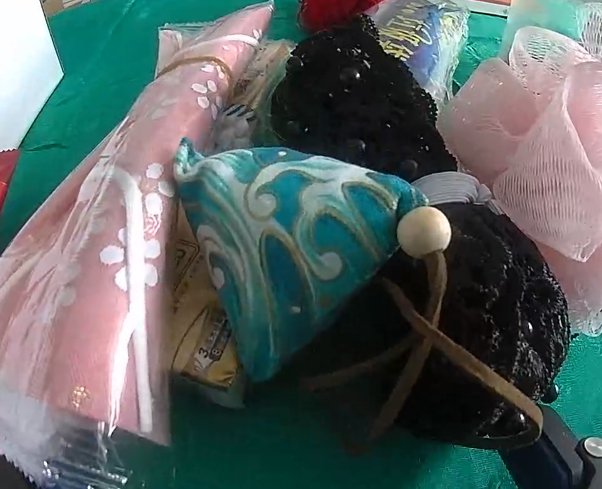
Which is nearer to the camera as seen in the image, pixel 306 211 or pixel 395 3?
pixel 306 211

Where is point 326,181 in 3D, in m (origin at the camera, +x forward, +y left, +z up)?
(0.077, -0.005, 0.013)

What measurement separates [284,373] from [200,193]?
2.38 inches

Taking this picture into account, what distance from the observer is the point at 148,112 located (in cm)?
9.6

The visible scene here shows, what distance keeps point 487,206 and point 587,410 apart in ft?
0.282

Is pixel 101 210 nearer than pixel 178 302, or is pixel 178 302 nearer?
pixel 101 210

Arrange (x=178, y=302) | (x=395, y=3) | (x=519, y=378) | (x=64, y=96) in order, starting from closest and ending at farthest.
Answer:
(x=519, y=378) < (x=178, y=302) < (x=395, y=3) < (x=64, y=96)

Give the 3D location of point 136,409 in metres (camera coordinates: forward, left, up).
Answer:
(0.060, 0.029, -0.029)

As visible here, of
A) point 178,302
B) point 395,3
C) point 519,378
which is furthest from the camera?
point 395,3

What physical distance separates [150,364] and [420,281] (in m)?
0.056

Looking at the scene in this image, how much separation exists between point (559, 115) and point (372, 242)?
6.2 cm

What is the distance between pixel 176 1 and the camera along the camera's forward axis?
329 mm

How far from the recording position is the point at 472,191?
0.285ft

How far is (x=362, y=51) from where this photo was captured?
4.24 inches

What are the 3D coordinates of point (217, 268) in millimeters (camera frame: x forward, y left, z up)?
(85, 19, -5)

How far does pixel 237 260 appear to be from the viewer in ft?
0.269

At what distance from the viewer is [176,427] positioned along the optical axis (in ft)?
0.334

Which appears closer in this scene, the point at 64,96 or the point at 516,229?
the point at 516,229

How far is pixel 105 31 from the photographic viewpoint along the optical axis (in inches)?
11.61

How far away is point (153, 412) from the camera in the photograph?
2.50 inches

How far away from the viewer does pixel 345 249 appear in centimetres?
7.6

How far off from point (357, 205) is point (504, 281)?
0.035 meters

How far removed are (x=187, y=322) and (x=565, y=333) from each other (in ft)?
0.314
